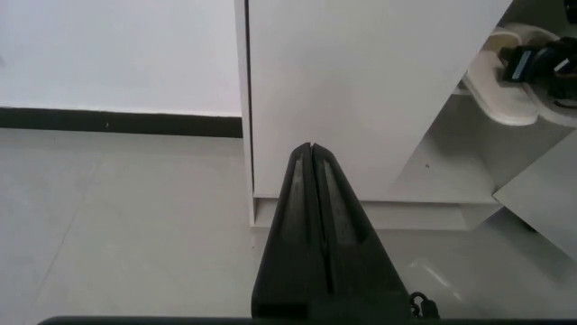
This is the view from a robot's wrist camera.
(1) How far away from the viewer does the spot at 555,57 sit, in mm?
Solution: Approximately 346mm.
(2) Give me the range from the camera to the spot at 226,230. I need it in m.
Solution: Approximately 0.658m.
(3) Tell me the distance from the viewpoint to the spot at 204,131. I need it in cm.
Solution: Estimated at 77.9cm.
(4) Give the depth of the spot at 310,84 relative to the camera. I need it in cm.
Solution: The spot at 310,84 sits about 35.5cm away.
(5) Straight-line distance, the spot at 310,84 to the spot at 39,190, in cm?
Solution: Estimated: 70.5cm.
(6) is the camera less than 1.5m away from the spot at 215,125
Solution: yes
